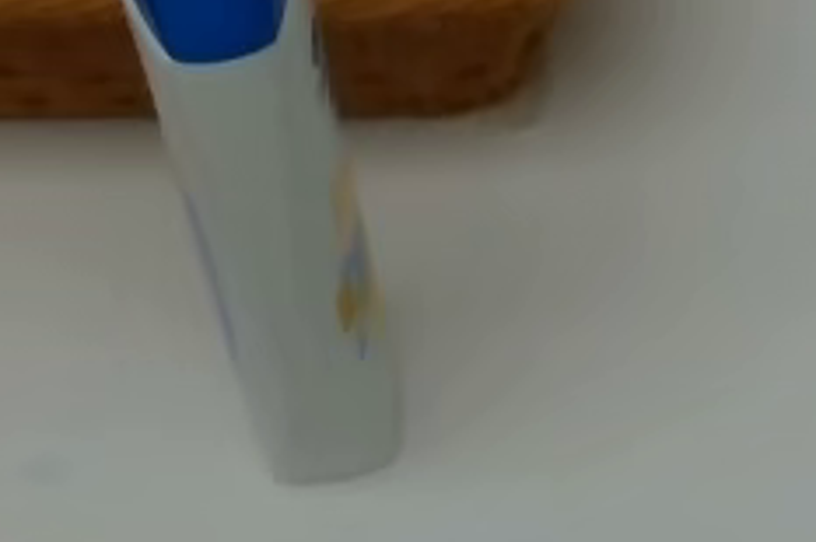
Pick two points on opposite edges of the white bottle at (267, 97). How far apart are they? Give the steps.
True size: about 3.1 cm
Opposite edges: (162, 123), (325, 83)
Size in the image = sqrt((325 - 162)^2 + (123 - 83)^2) = 168 px
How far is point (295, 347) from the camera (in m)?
0.431
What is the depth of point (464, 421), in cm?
47.8
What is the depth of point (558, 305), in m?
0.500
